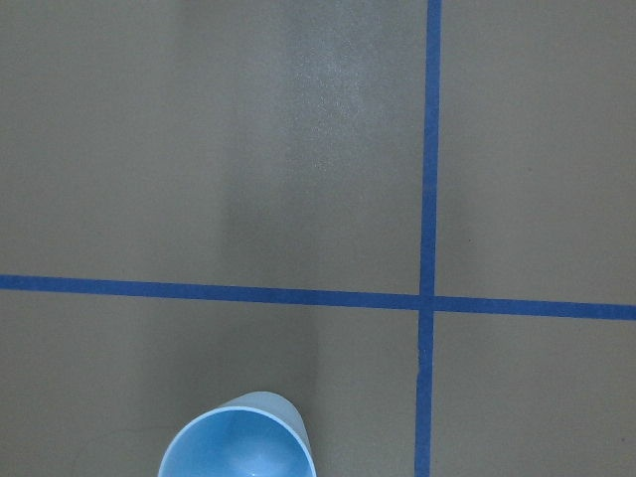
Could you estimate how far the spot at (172, 260) is from the camera?
1. 5.8 inches
2. 12.4 inches
2. 12.4 inches
If I'm looking through this camera, how far away is the spot at (135, 429)?
1. 18.6 inches
2. 11.9 inches
2. 11.9 inches
depth of the spot at (17, 388)
1. 22.0 inches
2. 6.7 inches
3. 3.7 inches
4. 12.1 inches
4. 12.1 inches
what is distance of the spot at (629, 397) to the camera
1. 7.3 inches
2. 18.7 inches
3. 11.7 inches
4. 29.8 inches
3. 11.7 inches
Say the depth of the spot at (562, 223).
1. 17.8 inches
2. 12.2 inches
3. 37.7 inches
4. 25.9 inches
2. 12.2 inches
